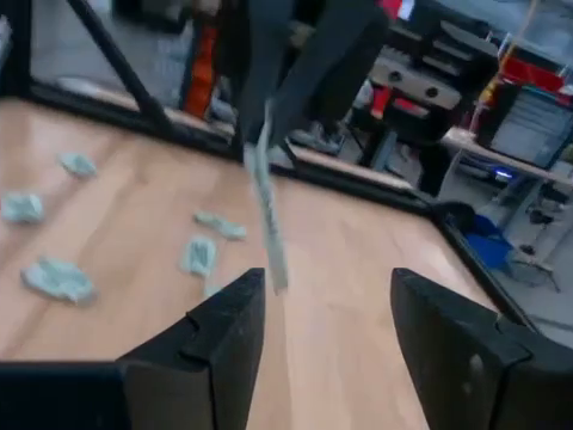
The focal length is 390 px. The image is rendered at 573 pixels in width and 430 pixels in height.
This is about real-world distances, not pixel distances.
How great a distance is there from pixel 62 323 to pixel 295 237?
281 mm

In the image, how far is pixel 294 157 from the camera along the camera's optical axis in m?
0.688

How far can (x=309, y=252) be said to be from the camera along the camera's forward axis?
1.555 ft

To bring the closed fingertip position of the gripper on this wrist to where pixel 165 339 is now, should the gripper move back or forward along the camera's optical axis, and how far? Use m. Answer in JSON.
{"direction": "back", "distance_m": 0.044}

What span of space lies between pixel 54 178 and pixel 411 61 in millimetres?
402

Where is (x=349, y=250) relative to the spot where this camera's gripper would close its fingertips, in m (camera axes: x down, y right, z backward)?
(0.027, 0.072, -0.403)

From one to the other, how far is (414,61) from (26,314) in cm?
29.9

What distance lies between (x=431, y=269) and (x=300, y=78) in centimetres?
46.3

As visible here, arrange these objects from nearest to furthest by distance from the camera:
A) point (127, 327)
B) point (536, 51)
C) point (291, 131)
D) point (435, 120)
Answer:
point (291, 131) → point (435, 120) → point (127, 327) → point (536, 51)

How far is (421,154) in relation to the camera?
252.9 cm

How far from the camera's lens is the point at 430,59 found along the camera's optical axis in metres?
0.187

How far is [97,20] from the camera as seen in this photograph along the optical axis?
21.83 inches

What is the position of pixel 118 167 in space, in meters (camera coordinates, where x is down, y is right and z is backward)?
(-0.061, -0.217, -0.501)

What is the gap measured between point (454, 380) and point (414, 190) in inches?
28.87

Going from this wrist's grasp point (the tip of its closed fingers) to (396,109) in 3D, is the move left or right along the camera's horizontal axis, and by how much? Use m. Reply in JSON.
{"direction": "right", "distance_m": 0.049}

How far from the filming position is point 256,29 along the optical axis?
0.484 feet

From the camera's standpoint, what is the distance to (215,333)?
2.65 inches

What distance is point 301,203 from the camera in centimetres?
59.1

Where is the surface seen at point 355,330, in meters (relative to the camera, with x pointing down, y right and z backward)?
(0.113, 0.067, -0.377)

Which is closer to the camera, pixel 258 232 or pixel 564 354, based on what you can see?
pixel 564 354

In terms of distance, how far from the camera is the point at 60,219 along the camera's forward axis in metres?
0.374

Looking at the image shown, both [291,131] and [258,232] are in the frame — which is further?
[258,232]

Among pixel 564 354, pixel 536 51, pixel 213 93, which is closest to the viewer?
pixel 564 354

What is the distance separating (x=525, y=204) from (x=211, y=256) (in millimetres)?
2937

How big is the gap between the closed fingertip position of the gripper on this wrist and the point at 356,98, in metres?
0.109

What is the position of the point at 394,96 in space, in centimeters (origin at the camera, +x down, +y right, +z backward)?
(-6.4, 5.8, -20.7)

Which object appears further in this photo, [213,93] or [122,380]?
[213,93]
